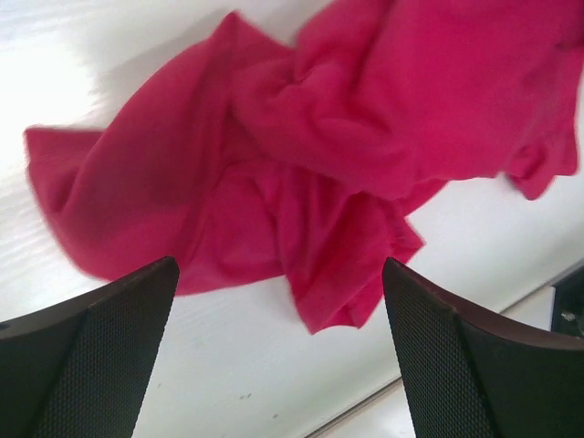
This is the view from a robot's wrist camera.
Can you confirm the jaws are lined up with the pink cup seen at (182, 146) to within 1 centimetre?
not visible

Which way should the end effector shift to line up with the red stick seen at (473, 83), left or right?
not in view

Check whether the camera can see a red cloth.
yes

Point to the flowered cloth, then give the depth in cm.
no flowered cloth visible

